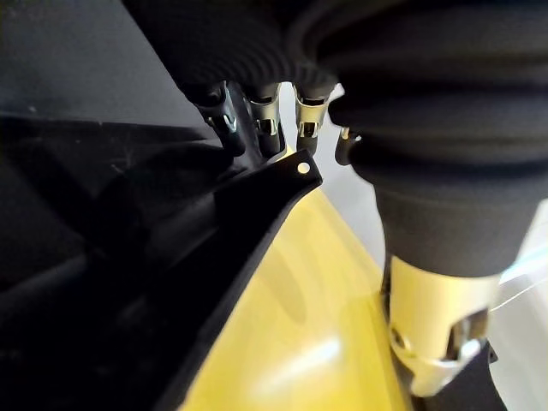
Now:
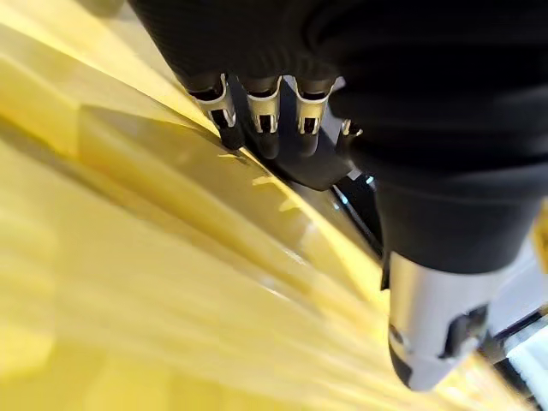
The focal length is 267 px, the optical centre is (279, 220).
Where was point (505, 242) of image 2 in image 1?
on the gripper
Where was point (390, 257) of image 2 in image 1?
on the gripper
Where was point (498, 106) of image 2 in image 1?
on the gripper
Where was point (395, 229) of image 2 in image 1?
on the gripper
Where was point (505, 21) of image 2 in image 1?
on the gripper
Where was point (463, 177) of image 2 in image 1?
on the gripper
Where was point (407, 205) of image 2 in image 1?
on the gripper
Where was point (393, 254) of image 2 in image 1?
on the gripper
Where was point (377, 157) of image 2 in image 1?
on the gripper
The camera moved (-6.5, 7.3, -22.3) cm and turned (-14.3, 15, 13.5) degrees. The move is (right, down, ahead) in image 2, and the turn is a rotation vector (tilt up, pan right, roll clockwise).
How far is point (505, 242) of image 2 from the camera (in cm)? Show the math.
In image 1: it moves with the camera, so can't triangulate
Estimated depth ≈ 5.6 cm
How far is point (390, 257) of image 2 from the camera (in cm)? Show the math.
In image 1: it moves with the camera, so can't triangulate
Estimated depth ≈ 7.3 cm
